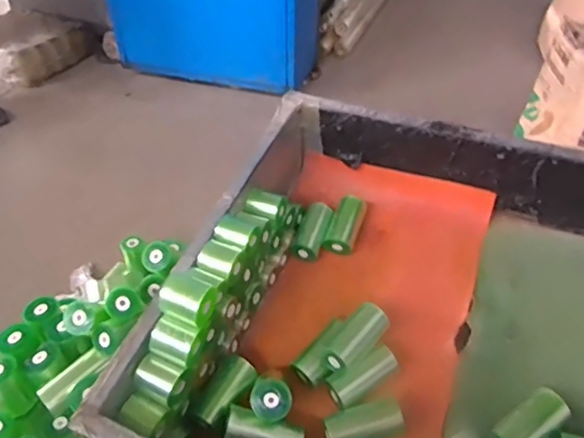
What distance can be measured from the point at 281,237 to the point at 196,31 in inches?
35.82

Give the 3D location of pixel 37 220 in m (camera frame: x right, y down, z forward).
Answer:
(-0.680, 0.005, 1.428)

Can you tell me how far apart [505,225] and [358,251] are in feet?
1.00

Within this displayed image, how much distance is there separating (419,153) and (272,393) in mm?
591

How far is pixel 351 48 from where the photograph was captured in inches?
79.38

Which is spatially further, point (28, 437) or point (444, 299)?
point (444, 299)

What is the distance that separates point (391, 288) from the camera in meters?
1.09

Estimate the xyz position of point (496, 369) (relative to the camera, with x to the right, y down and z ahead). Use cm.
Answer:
(35.2, 25.9, 95.5)

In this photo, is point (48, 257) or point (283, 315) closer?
point (283, 315)

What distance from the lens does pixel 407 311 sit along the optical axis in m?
1.07

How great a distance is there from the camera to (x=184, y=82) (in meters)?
1.79

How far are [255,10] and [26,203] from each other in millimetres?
853

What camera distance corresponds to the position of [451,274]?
3.571 feet

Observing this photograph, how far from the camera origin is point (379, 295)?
42.60 inches

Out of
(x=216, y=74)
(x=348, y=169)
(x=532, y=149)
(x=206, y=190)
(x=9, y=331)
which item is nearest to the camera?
(x=9, y=331)

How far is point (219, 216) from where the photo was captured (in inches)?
38.68

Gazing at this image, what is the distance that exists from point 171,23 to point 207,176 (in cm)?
52.5

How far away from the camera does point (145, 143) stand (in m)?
1.66

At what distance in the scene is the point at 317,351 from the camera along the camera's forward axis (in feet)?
3.08

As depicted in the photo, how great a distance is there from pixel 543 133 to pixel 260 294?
0.69 metres

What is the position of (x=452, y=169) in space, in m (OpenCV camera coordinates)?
(0.334, -0.104, 1.138)

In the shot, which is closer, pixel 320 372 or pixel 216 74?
pixel 320 372

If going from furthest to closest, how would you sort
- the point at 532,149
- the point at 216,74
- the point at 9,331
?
the point at 216,74 > the point at 532,149 > the point at 9,331
